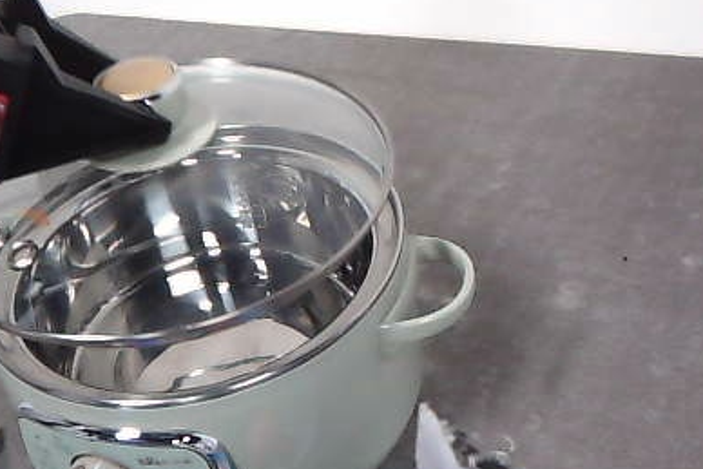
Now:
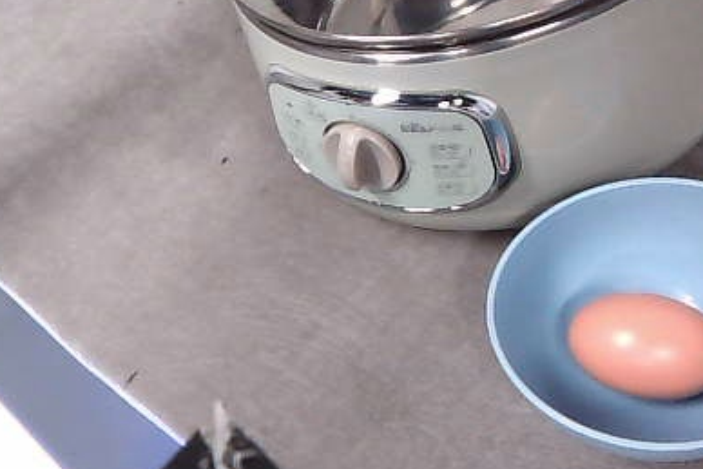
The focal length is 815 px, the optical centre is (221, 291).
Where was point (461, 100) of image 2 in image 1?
[189, 438]
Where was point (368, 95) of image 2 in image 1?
[111, 432]
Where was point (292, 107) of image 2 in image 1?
[40, 440]
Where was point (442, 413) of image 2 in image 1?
out of view
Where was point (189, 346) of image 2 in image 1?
out of view
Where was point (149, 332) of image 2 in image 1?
out of view
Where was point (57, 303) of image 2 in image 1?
out of view
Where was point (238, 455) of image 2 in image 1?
on the gripper
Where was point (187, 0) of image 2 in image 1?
out of view
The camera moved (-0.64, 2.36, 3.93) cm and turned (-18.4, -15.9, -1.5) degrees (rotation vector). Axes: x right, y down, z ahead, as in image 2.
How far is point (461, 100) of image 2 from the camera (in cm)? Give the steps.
In image 1: (189, 438)
Lens distortion: small
Without the rotation = (189, 438) rotated by (18.4, 15.9, 1.5) degrees = (420, 175)
Disparity in y = 175 − 100 = 75 px
Pixels from centre = 175 − 291 = -116 px
Depth = (focal length × move down − pixels from centre × move ahead) ÷ disparity = (815 × 2.36 − (-116) × 3.93) ÷ 75 = (1923.4 − (-455.88)) ÷ 75 = 2379.28 ÷ 75 = 31.7 cm
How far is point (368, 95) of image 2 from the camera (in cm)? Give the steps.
In image 1: (111, 432)
Lens distortion: small
Without the rotation = (111, 432) rotated by (18.4, 15.9, 1.5) degrees = (340, 166)
Disparity in y = 166 − 95 = 71 px
Pixels from centre = 166 − 291 = -125 px
Depth = (focal length × move down − pixels from centre × move ahead) ÷ disparity = (815 × 2.36 − (-125) × 3.93) ÷ 71 = (1923.4 − (-491.25)) ÷ 71 = 2414.65 ÷ 71 = 34.0 cm
